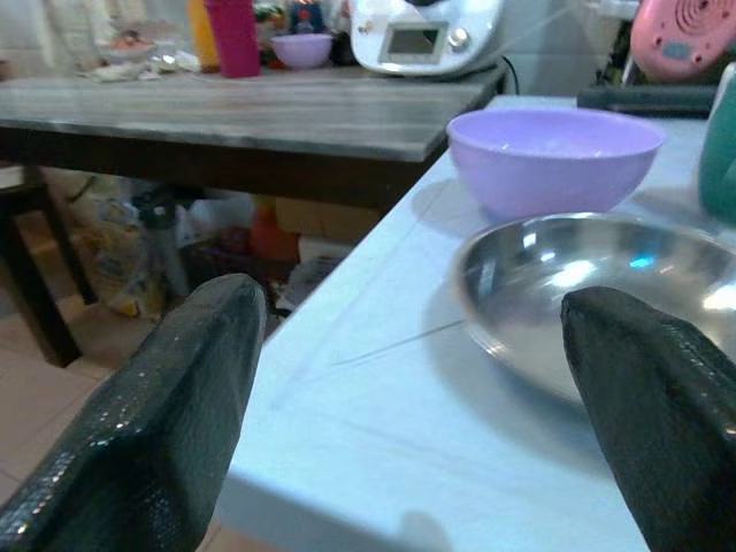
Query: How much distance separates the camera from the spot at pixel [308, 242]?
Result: 1173 millimeters
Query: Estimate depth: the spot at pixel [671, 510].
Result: 67 millimeters
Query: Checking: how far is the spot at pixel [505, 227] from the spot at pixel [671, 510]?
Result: 198 millimeters
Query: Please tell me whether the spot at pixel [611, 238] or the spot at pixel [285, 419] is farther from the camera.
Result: the spot at pixel [611, 238]
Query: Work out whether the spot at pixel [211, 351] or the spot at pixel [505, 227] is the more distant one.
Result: the spot at pixel [505, 227]
